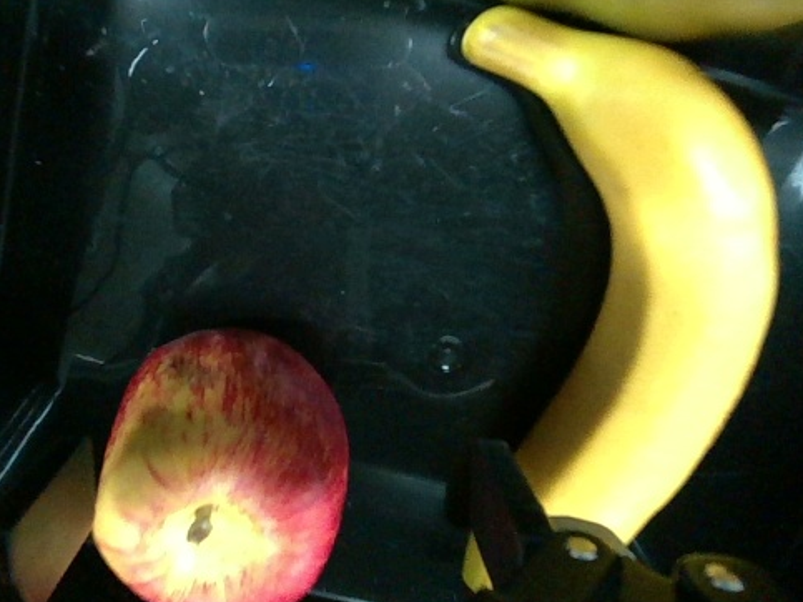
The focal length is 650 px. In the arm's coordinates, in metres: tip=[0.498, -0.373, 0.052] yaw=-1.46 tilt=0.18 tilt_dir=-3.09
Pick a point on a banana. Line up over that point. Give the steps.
Banana: at (684, 243)
Going straight down, the gripper lands at: (282, 475)
Gap right in the picture ~ 0.103 m
Gap up in the picture ~ 0.055 m
Picture right, in the arm's axes = (cos(yaw), sin(yaw)) = (cos(-1.46), sin(-1.46)) = (0.111, -0.994)
Picture up, in the arm's axes = (-sin(yaw), cos(yaw)) = (0.994, 0.111)
Move = gap right * picture right + gap up * picture up = 0.103 * (0.111, -0.994) + 0.055 * (0.994, 0.111) = (0.066, -0.096) m
Target = tip + move = (0.498, -0.373) + (0.066, -0.096) = (0.564, -0.469) m
Distance to move = sqrt(0.066**2 + (-0.096)**2) = 0.116 m
Lined up before moving (within 0.02 m)? 0.116 >= 0.02, so no
